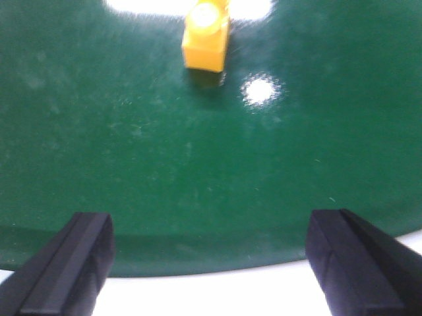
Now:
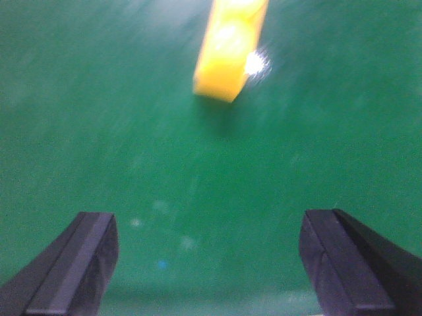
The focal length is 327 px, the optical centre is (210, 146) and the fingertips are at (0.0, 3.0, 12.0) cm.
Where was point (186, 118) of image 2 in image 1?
[178, 89]
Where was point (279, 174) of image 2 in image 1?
[264, 136]
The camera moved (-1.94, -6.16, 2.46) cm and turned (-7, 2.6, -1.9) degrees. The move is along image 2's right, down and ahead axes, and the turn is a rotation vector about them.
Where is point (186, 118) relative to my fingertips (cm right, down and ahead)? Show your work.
Match in image 1: (178, 89)
Lens distortion: small
With the camera's turn undone = (178, 89) rotated by (7, -2.6, 1.9) degrees = (164, 45)
Parallax in y = 45 - 118 = -73 px
Pixels from centre = 45 - 146 = -101 px
Depth = (focal length * move down - pixels from centre * move ahead) / parallax = (327 * (-6.16) - (-101) * 2.46) / (-73) = (-2014.32 - (-248.46)) / (-73) = -1765.86 / (-73) = 24.2 cm
Right of the camera = (x - centre x) * depth / focal length = (186 - 210) * 24.2 / 327 = -1.8 cm
Down from the camera = (y - centre y) * depth / focal length = (118 - 146) * 24.2 / 327 = -2.1 cm
Offset = (right, down, depth) - fingertips = (-1.8, -2.1, 24.2) - (0.0, 3.0, 12.0) = (-1.8, -5.1, 12.2) cm
If I closed now, would that point be between the fingertips? no
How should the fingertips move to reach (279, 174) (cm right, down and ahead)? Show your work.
Match in image 1: (264, 136)
Lens distortion: small
With the camera's turn undone = (264, 136) rotated by (7, -2.6, 1.9) degrees = (250, 97)
Parallax in y = 97 - 174 = -77 px
Pixels from centre = 97 - 146 = -49 px
Depth = (focal length * move down - pixels from centre * move ahead) / parallax = (327 * (-6.16) - (-49) * 2.46) / (-77) = (-2014.32 - (-120.54)) / (-77) = -1893.78 / (-77) = 24.6 cm
Right of the camera = (x - centre x) * depth / focal length = (279 - 210) * 24.6 / 327 = 5.2 cm
Down from the camera = (y - centre y) * depth / focal length = (174 - 146) * 24.6 / 327 = 2.1 cm
Offset = (right, down, depth) - fingertips = (5.2, 2.1, 24.6) - (0.0, 3.0, 12.0) = (5.2, -0.9, 12.6) cm
If I closed now, would that point be between the fingertips? no
